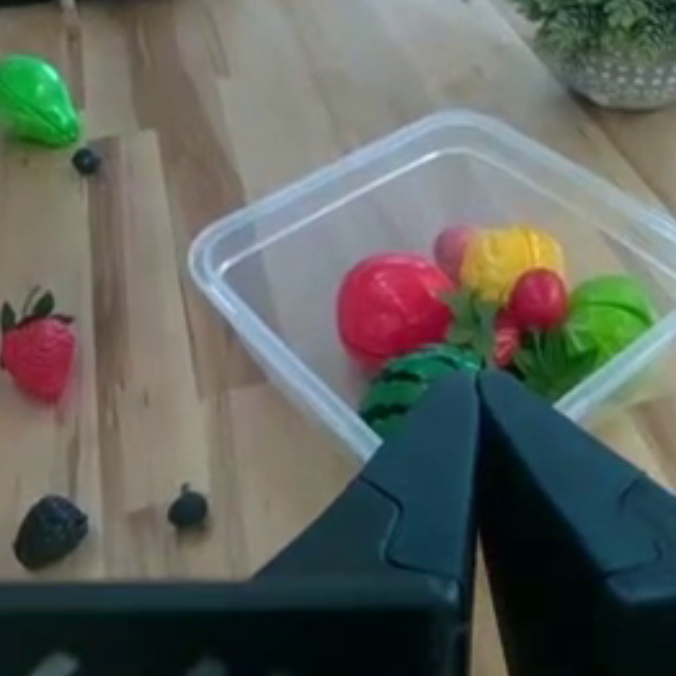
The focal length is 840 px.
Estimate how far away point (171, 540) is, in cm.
32.6
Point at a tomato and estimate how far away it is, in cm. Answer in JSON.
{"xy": [537, 303], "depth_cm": 34.1}
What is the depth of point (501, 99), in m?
0.557
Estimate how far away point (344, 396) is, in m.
0.377
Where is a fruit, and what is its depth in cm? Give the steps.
Location: (39, 339)
Edges: (1, 345), (73, 345)
Span in pixels = 73 - 1 = 72 px
Real span ≈ 3.1 cm
Distance from the camera = focal length × real span / span in pixels = 840 × 3.1 / 72 = 36.2 cm
